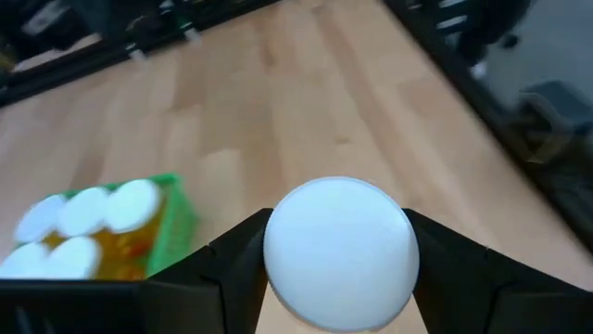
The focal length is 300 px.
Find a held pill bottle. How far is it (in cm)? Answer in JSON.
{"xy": [340, 252], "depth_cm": 8.5}
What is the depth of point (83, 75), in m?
0.549
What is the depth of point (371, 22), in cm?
41.8
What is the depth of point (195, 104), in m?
0.412
